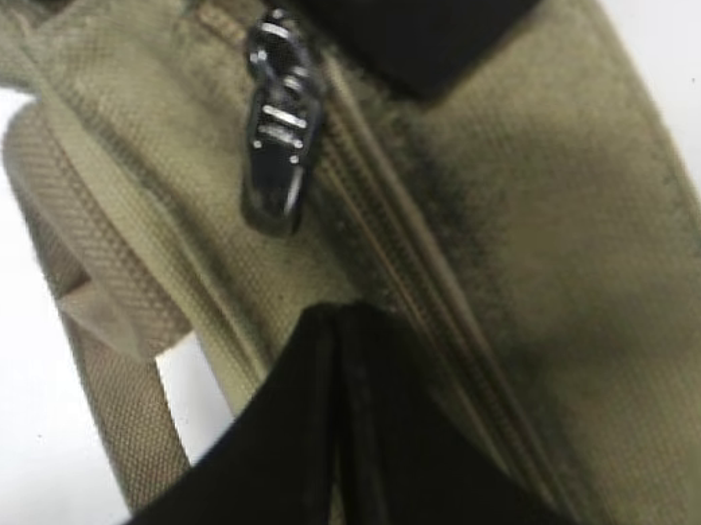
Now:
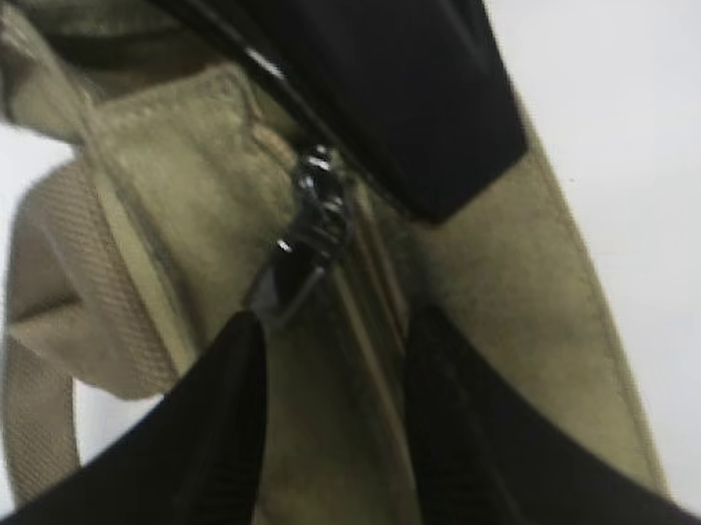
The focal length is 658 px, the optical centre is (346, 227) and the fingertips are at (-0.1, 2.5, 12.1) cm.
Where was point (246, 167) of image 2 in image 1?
[203, 61]
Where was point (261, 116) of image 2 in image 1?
out of view
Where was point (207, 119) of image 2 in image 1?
[146, 8]
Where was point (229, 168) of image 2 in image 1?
[185, 67]
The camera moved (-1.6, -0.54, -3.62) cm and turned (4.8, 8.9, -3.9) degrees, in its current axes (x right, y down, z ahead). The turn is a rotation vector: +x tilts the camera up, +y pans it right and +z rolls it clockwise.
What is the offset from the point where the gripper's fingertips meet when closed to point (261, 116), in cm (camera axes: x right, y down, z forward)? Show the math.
In image 1: out of view, so can't triangulate
Depth ≈ 12.0 cm
Right of the camera = (x - centre x) · depth / focal length = (261 - 346) · 12.0 / 658 = -1.6 cm
Down from the camera = (y - centre y) · depth / focal length = (116 - 227) · 12.0 / 658 = -2.0 cm
From the fingertips = (right, down, depth) - fingertips = (-1.6, -2.0, 12.0) - (-0.1, 2.5, 12.1) = (-1.5, -4.5, -0.1) cm
Between the fingers? no
